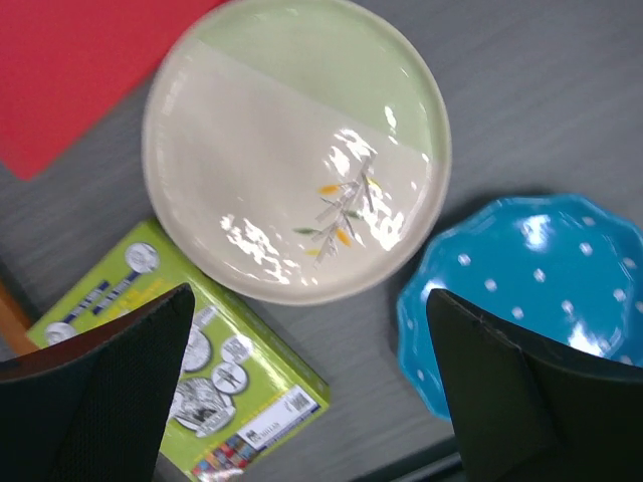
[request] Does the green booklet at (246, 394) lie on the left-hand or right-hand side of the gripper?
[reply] left
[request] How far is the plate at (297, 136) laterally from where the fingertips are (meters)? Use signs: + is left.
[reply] 0.012
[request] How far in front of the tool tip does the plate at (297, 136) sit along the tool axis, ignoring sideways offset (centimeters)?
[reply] 15.0
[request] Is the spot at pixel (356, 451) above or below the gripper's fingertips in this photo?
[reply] below
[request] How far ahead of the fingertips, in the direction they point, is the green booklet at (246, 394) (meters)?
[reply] 0.023
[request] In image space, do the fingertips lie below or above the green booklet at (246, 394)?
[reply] above
